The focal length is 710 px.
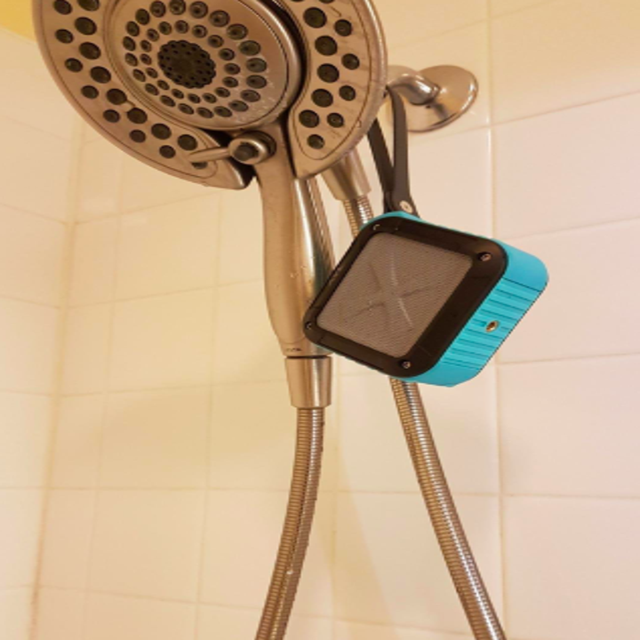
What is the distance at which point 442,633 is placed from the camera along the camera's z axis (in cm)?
61

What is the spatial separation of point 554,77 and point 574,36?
41mm

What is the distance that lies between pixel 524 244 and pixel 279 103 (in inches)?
11.1

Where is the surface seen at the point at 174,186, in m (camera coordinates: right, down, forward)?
(-0.18, -0.17, 0.88)

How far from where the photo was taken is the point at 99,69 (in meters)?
0.48

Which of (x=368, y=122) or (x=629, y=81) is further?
(x=629, y=81)

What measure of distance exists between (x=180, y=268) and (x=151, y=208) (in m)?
0.10

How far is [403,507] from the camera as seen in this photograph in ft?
2.13

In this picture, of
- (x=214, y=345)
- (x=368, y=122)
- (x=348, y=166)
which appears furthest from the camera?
(x=214, y=345)

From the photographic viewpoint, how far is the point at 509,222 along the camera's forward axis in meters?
0.65

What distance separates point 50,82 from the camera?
97 centimetres

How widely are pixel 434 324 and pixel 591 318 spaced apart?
0.24 meters

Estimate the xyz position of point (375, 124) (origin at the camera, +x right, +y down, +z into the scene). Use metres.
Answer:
(0.04, -0.14, 0.52)

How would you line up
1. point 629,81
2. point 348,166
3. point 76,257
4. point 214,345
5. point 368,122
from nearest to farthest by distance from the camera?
point 368,122 < point 348,166 < point 629,81 < point 214,345 < point 76,257

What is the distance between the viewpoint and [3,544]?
831 millimetres

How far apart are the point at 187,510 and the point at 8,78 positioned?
23.5 inches

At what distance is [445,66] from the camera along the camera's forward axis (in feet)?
2.31

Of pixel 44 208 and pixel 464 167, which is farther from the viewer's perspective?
pixel 44 208

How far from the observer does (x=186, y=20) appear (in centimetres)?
43

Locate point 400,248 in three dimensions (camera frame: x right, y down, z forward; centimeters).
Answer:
(5, -4, 45)

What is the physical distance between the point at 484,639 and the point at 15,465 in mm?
605

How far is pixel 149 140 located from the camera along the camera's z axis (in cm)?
51
